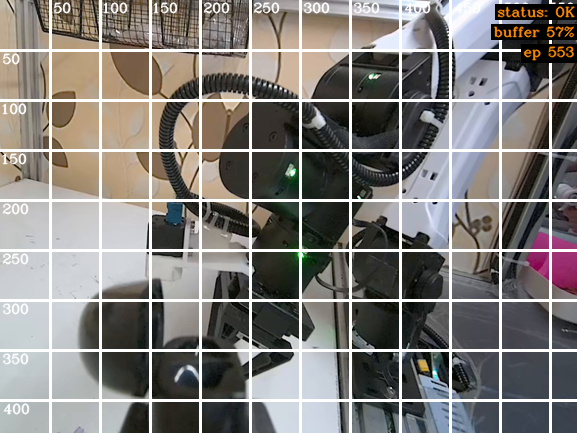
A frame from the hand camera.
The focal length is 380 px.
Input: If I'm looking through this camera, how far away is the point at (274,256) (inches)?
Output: 12.2 in.
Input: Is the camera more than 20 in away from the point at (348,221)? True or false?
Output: False.
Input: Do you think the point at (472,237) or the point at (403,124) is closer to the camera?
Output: The point at (403,124).
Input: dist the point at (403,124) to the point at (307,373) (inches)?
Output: 11.3 in.
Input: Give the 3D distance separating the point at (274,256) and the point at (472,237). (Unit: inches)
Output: 23.6 in.
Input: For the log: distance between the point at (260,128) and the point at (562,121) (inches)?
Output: 24.8 in.
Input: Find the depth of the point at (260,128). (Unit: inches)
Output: 10.1 in.
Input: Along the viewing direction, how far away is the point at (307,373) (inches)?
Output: 17.9 in.
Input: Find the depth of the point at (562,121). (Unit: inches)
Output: 27.9 in.
